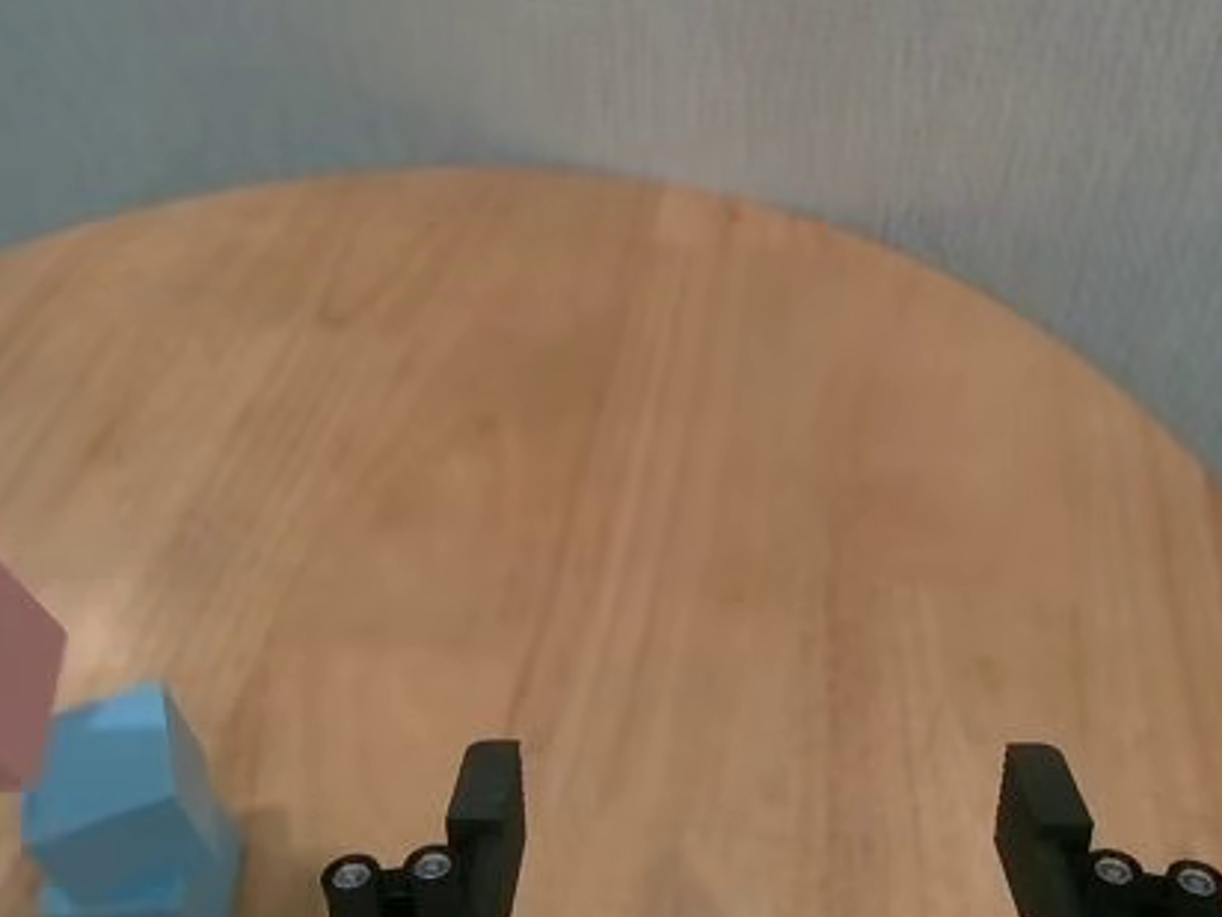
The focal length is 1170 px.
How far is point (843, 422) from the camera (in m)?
0.387
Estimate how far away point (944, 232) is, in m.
0.454
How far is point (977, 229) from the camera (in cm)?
44.7
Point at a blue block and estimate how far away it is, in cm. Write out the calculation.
Pixel: (123, 817)
Edges: (82, 708), (148, 889)
Apparent span = √((148 − 82)² + (889 − 708)²) = 193 px
True span ≈ 4.2 cm
Distance from the camera = focal length × true span ÷ apparent span = 1170 × 4.2 ÷ 193 = 25.5 cm
